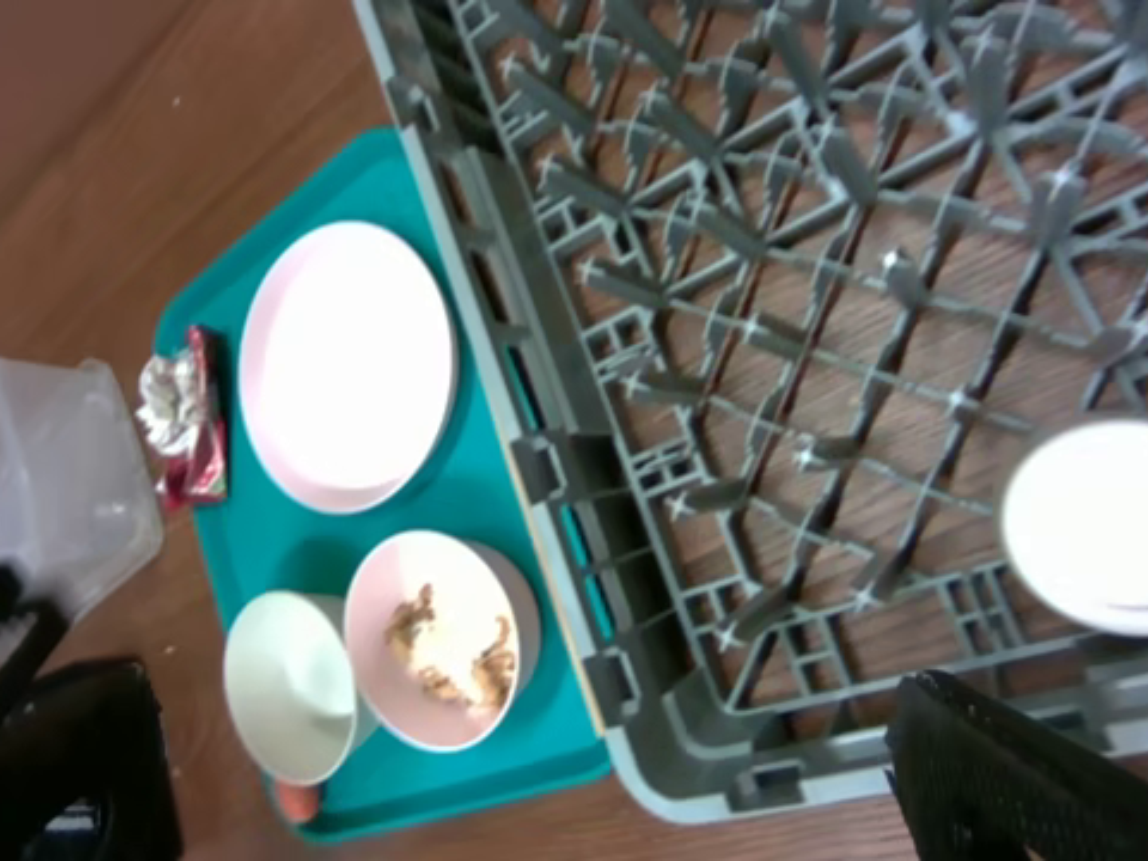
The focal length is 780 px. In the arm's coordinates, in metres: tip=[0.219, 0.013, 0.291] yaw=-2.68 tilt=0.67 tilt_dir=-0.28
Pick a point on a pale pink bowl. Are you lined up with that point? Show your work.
Pale pink bowl: pixel (419, 558)
Going straight down, the gripper lands at: (856, 507)
Gap right in the picture ≈ -0.238 m
Gap up in the picture ≈ -0.043 m
Picture right, in the arm's axes = (cos(yaw), sin(yaw)) = (cos(-2.68), sin(-2.68)) = (-0.895, -0.445)
Picture up, in the arm's axes = (-sin(yaw), cos(yaw)) = (0.445, -0.895)
Move = gap right × picture right + gap up × picture up = -0.238 × (-0.895, -0.445) + (-0.043) × (0.445, -0.895) = (0.194, 0.144) m
Goal = tip + move = (0.219, 0.013) + (0.194, 0.144) = (0.413, 0.157) m
Distance to move = √(0.194² + 0.144²) = 0.242 m
Lined up (within 0.02 m)? 0.242 ≥ 0.02, so no
